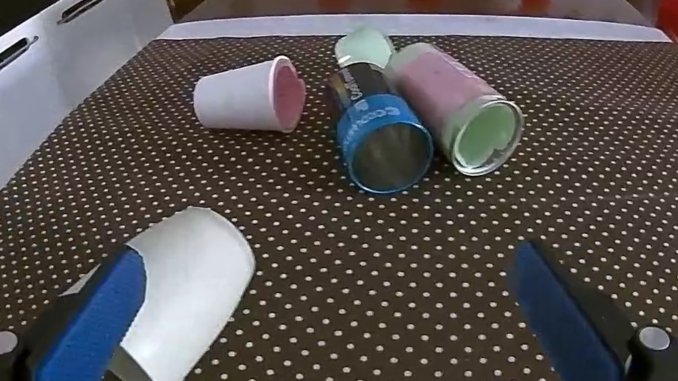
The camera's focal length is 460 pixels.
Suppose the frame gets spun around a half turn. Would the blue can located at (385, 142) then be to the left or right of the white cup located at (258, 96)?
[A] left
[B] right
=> [A] left
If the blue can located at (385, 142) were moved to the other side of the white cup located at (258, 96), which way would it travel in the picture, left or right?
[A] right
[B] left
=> [B] left
